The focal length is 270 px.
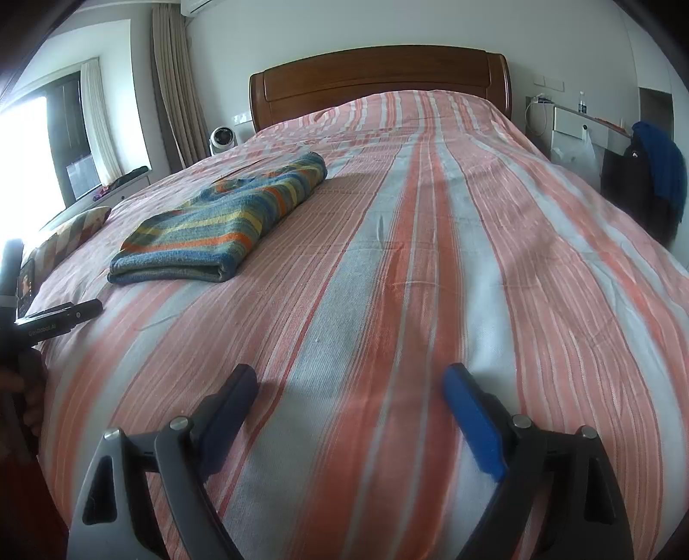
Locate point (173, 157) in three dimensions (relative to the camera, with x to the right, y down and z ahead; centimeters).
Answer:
(-153.3, -120.0, 177.4)

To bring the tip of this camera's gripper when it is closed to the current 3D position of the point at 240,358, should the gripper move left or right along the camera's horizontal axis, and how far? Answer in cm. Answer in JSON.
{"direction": "left", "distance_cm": 5.1}

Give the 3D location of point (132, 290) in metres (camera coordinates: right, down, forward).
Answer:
(-0.187, -0.002, 0.178)

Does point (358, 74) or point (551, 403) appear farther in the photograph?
point (358, 74)

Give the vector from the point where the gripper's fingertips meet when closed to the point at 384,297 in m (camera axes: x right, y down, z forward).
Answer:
(0.019, -0.034, 0.010)

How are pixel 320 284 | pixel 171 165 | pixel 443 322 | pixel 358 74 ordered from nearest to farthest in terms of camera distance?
pixel 443 322, pixel 320 284, pixel 358 74, pixel 171 165

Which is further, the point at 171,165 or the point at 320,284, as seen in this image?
the point at 171,165

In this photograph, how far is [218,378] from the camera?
10.9 centimetres

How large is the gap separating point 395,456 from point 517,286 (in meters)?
0.115

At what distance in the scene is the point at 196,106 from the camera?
1.688 metres

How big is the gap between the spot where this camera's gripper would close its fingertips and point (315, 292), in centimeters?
4.6

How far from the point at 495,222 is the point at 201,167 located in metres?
0.996

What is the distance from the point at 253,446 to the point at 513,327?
0.414ft

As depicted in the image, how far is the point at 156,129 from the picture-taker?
151.4cm

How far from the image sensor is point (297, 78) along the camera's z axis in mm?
1416

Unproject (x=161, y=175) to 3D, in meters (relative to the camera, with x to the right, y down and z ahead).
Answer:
(-1.612, -1.023, 1.740)

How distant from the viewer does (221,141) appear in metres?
1.860

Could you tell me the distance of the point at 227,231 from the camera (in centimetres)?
18.9

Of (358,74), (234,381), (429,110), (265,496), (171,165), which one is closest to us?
(265,496)

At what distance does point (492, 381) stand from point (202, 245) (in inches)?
8.14

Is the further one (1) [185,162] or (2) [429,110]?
(1) [185,162]

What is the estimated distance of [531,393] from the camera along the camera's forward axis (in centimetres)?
8.4

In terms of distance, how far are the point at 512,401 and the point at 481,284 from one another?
0.073 m

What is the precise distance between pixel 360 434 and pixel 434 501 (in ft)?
0.120

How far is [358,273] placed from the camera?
6.25 inches

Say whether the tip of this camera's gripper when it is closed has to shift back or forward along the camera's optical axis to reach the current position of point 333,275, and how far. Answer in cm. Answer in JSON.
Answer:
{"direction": "forward", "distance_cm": 3.1}

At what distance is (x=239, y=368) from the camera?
0.098m
